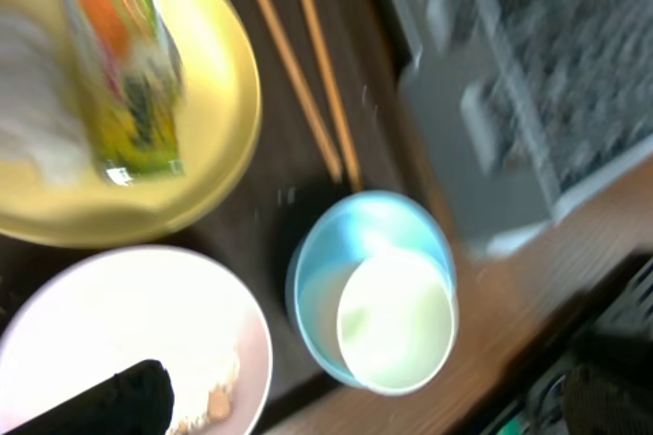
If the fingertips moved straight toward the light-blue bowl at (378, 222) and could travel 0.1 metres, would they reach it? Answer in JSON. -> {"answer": false}
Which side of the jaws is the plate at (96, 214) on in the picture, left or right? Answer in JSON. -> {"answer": "left"}
